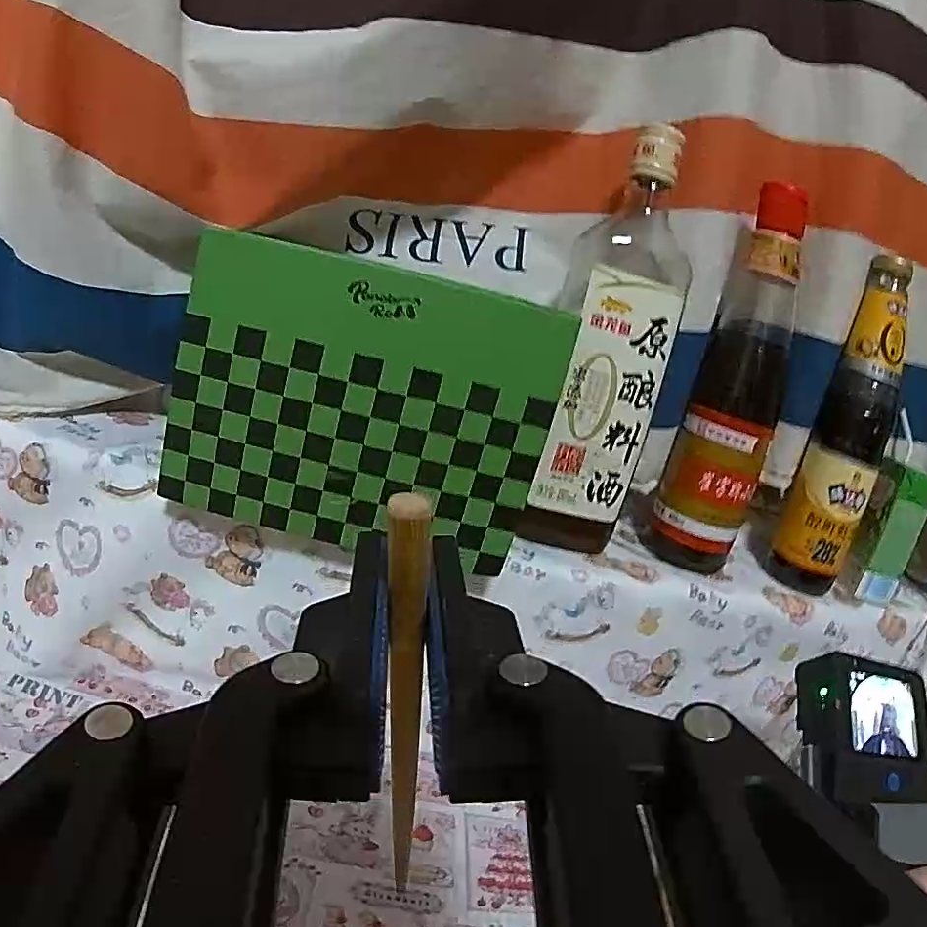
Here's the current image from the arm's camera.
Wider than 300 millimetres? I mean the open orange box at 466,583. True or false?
Not in view.
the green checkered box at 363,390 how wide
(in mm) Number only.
175
